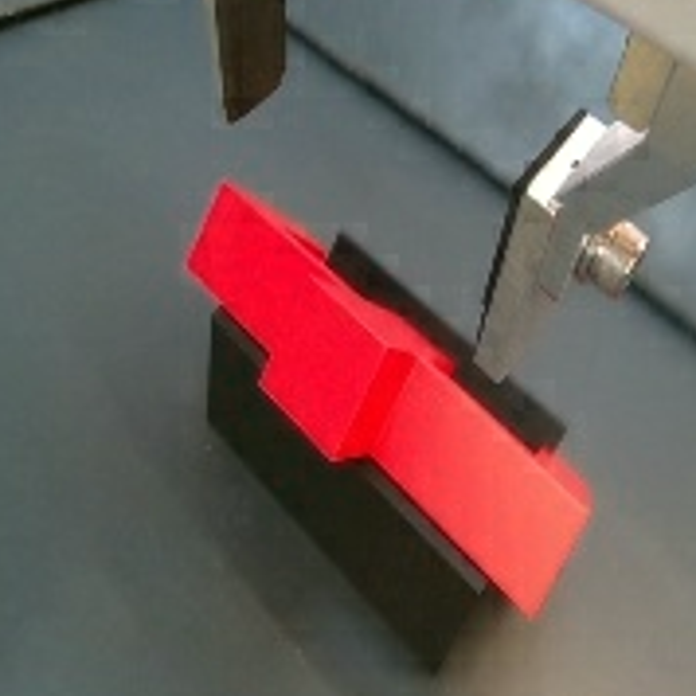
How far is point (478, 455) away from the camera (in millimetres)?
195

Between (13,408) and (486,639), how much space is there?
0.659ft

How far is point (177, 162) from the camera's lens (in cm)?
35.3

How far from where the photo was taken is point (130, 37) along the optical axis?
0.42 m

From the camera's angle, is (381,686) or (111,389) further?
(111,389)

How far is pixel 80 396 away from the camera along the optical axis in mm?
255

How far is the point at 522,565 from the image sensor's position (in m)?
0.19

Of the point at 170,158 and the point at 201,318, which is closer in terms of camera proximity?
the point at 201,318

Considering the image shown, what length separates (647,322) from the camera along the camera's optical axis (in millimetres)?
362

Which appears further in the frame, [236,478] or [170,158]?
[170,158]

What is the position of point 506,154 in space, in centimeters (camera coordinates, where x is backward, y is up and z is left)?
(-40.1, 9.5, -10.3)

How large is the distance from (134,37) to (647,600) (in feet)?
1.31

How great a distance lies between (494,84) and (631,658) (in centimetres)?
27.5

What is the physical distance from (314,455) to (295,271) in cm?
5.0

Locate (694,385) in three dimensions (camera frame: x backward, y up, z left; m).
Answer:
(-0.340, -0.015, -0.189)

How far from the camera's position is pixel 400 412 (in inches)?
8.04

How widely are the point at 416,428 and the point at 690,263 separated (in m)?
0.24

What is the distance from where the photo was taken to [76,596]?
21.3cm

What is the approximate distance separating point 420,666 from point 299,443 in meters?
0.07

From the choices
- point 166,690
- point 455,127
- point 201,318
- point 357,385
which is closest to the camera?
point 357,385

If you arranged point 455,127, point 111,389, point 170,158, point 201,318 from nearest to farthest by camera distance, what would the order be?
point 111,389, point 201,318, point 170,158, point 455,127

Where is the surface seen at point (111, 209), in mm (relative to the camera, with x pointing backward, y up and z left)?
(-321, 56, 127)

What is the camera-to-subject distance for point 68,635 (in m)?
0.20
